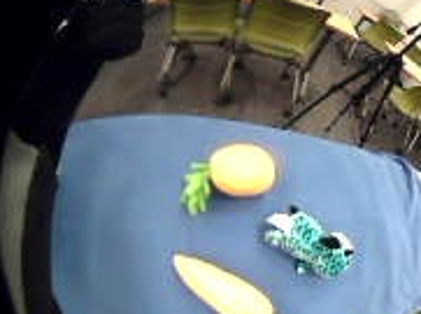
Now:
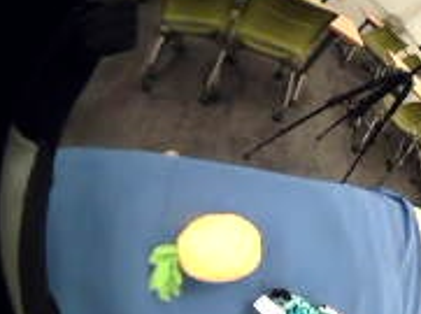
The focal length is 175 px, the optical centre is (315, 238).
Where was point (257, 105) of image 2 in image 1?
[267, 104]
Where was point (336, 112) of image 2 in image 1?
[339, 101]
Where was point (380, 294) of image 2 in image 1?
[388, 239]
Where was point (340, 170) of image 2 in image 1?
hidden
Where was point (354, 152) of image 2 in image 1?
[363, 141]
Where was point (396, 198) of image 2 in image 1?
[398, 161]
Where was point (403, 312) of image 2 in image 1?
[415, 264]
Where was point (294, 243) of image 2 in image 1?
[302, 181]
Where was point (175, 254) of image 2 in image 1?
[207, 169]
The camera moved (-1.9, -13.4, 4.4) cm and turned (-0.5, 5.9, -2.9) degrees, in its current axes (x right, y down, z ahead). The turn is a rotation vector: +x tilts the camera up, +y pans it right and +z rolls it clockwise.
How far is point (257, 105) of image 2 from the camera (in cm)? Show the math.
Match in image 1: (267, 104)
Lens distortion: too large to triangulate
Depth by eye: about 107.0 cm
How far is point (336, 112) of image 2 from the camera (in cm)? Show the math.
Match in image 1: (339, 101)
Lens distortion: too large to triangulate
Depth by eye: about 149.2 cm
